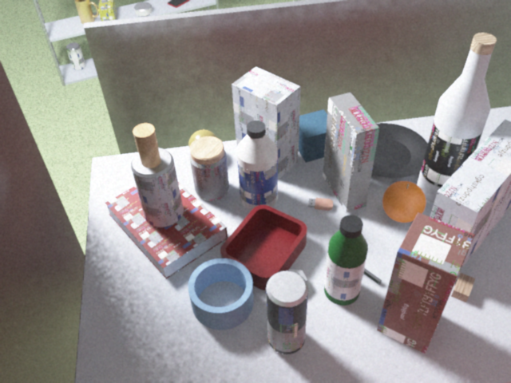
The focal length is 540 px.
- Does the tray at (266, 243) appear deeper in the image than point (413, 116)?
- No.
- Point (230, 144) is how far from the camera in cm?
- 107.3 centimetres.
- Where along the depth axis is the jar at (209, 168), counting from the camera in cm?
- 90.4 centimetres.
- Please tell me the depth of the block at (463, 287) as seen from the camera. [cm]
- 80.9 centimetres.
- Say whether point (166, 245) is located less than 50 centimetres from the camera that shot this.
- No.
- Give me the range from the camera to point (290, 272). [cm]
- 69.8 centimetres.
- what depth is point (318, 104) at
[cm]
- 144.3 centimetres.
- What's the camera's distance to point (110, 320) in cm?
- 81.0 centimetres.
